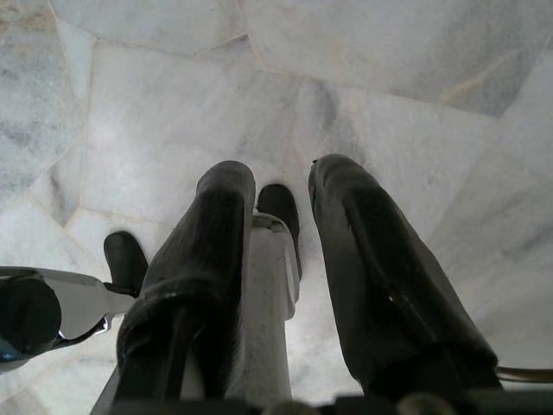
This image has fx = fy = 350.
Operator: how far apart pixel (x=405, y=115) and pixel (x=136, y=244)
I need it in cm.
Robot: 55.6cm
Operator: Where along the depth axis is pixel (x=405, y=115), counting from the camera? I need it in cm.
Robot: 61.0cm
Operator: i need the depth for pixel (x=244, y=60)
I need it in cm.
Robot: 61.6cm
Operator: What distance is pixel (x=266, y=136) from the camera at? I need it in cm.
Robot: 62.9cm
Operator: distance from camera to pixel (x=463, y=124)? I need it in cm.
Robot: 60.9cm
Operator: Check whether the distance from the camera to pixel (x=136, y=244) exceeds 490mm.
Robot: yes
